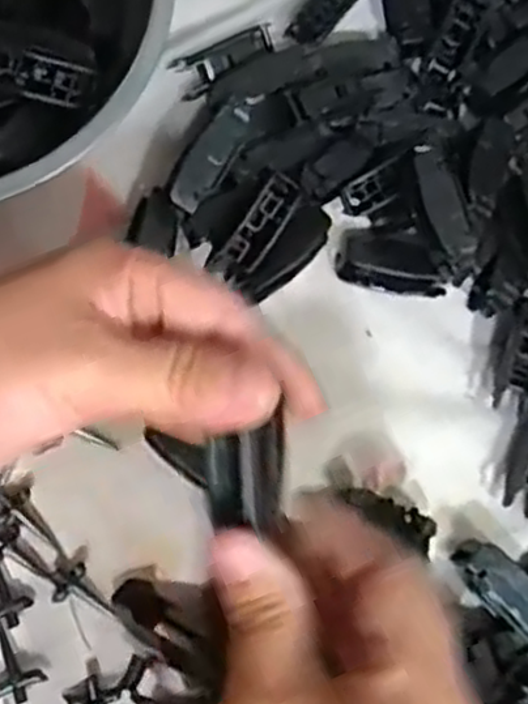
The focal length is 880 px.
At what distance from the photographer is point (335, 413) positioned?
0.361m

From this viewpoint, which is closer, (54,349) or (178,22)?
(54,349)

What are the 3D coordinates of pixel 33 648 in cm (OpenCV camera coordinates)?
(-8.5, 10.9, 32.1)

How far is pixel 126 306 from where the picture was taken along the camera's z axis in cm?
24.0

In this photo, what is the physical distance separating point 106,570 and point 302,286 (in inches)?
5.47

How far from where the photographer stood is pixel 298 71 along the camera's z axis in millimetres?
368

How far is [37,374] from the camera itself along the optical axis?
22.3 cm

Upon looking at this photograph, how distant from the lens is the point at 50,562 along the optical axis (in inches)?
12.90

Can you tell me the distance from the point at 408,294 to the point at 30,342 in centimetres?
20.1

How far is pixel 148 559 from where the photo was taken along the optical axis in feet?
1.108

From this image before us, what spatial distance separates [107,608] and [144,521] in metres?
0.034

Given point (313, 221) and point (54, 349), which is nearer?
point (54, 349)

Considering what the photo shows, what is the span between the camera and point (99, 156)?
0.351m

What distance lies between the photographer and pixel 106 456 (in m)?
0.341

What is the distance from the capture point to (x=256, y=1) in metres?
0.389

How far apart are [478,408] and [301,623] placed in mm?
173

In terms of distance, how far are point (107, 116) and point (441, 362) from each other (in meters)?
0.174

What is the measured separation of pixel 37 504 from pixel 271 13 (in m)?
0.234

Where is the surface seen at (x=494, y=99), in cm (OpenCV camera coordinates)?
(10.0, -11.1, 39.6)

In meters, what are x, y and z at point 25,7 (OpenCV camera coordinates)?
(-0.095, -0.138, 0.336)
